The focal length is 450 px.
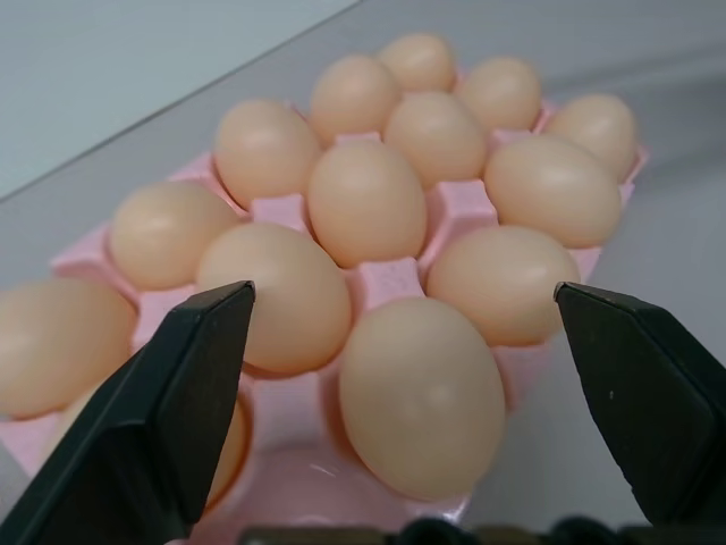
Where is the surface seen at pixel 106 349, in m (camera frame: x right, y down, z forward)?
(-0.066, 0.019, 0.114)

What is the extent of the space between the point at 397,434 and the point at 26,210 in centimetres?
18.5

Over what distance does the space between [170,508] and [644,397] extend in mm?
75

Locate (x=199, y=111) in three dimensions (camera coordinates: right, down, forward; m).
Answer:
(-0.086, -0.086, 0.231)

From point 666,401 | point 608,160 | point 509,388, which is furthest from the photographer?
point 608,160

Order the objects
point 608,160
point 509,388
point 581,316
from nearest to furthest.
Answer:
point 581,316, point 509,388, point 608,160

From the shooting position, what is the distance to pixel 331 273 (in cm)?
12.3

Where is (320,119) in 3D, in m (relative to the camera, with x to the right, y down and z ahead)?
(-0.017, -0.061, 0.175)

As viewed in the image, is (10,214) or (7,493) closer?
(7,493)

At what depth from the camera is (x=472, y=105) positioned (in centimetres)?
18.5

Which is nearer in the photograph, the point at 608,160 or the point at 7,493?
the point at 7,493

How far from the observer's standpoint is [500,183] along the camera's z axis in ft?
0.48

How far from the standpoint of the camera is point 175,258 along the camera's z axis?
12.4cm

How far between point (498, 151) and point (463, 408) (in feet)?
0.32

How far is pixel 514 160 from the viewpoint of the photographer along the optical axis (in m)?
0.15

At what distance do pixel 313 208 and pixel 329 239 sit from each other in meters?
0.01

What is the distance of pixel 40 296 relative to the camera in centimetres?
11.2

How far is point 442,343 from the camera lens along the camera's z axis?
0.10 meters

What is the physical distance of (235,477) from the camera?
0.10 metres

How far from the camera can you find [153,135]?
0.22 meters

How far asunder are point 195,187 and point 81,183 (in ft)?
0.31

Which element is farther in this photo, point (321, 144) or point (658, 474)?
point (321, 144)
